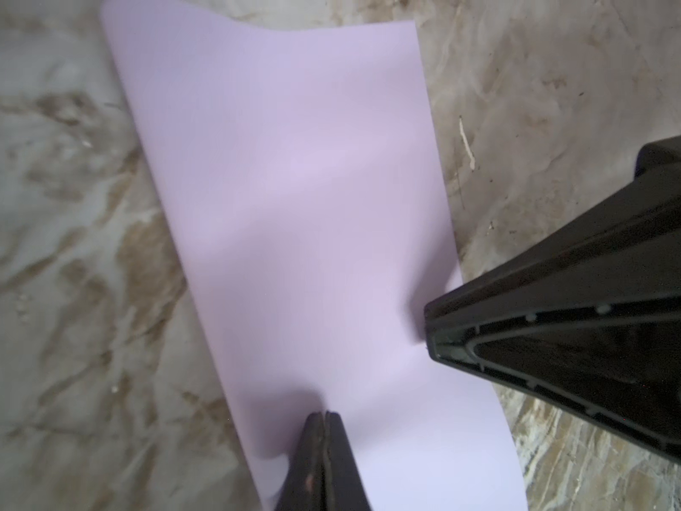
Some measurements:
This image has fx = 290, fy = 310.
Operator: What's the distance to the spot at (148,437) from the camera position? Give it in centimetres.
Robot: 7.5cm
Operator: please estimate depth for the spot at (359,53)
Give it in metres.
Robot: 0.097m
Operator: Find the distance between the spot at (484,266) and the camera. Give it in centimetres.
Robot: 12.3cm
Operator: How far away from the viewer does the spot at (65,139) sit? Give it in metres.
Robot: 0.067m
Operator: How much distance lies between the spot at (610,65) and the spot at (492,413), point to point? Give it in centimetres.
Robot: 16.5cm
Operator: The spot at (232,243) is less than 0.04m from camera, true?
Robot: No
